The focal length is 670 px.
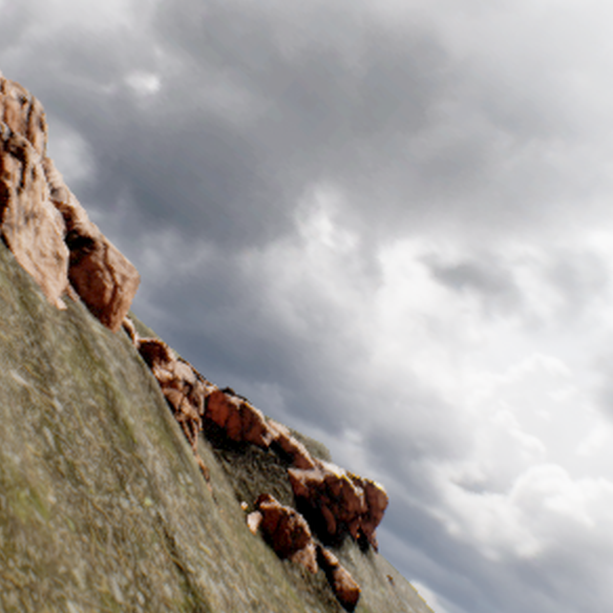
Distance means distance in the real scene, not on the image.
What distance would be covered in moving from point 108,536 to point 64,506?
379cm

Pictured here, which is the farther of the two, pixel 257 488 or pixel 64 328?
pixel 257 488

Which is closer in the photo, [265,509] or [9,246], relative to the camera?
[9,246]

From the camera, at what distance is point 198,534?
49.2 meters

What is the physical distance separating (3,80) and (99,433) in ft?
145

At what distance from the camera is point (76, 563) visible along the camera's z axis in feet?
108

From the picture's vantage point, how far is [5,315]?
40.0 m

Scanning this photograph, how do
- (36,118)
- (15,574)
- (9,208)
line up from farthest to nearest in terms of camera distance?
(36,118) > (9,208) > (15,574)

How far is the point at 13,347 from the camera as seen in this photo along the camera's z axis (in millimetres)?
39122

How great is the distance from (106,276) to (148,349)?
436 inches

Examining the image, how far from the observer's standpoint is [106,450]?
42.5m

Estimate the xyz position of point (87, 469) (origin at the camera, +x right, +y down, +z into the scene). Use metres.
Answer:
(-12.51, 8.72, 39.42)

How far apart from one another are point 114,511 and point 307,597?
106 ft

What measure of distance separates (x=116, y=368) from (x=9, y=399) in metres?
18.3

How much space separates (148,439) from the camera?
5027 cm

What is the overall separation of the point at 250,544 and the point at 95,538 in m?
28.5

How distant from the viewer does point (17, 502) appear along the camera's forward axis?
3042cm

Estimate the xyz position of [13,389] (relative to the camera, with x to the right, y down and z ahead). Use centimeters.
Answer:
(-1577, 412, 3643)

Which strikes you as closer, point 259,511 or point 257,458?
point 259,511

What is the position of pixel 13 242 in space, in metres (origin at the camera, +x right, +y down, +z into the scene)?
(-21.43, -4.87, 47.63)

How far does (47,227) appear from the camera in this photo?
171ft

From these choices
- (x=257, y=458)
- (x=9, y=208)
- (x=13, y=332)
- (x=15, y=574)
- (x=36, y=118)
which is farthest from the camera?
(x=257, y=458)

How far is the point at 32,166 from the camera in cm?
4982
